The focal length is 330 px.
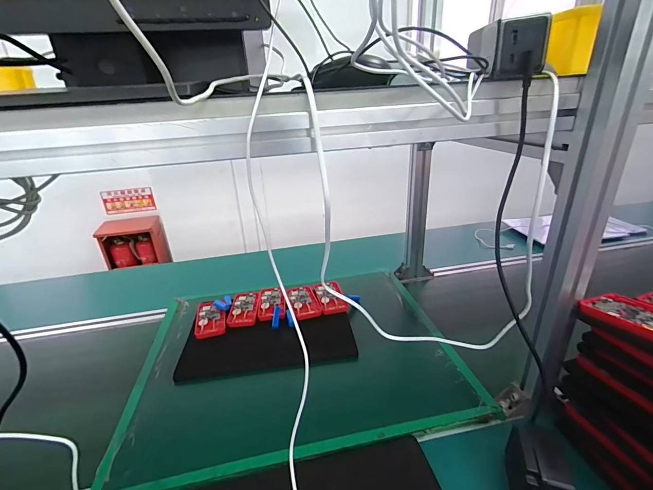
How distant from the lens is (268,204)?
2.020m

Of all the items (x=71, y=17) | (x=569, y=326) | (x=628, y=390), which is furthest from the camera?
(x=569, y=326)

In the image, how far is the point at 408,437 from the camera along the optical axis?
49.8 centimetres

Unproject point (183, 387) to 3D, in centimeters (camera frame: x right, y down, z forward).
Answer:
(-26.3, 26.2, 60.9)

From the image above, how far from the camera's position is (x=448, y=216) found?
4.522ft

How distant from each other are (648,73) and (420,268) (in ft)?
2.157

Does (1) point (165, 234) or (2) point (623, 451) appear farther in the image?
(1) point (165, 234)

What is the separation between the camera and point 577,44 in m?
0.424

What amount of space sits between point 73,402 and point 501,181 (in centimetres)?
138.2

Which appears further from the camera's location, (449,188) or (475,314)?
(449,188)

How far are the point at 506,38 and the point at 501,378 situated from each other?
49.3 cm

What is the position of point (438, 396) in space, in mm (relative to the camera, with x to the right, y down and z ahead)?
(188, 254, 557)

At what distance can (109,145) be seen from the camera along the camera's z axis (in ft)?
1.008

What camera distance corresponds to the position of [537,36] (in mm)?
320

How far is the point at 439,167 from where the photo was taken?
53.09 inches

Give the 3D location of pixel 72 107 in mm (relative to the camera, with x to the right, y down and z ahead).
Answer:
(-227, -123, 296)

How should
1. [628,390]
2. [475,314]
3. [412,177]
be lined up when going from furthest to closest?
[412,177] > [475,314] > [628,390]

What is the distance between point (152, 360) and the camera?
664 millimetres

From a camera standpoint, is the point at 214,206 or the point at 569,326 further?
the point at 214,206

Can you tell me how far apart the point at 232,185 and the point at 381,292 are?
1404mm

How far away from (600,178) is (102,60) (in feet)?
1.873

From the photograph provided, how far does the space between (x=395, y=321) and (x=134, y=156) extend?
62.2 cm

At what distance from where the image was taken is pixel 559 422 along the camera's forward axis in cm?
50.2
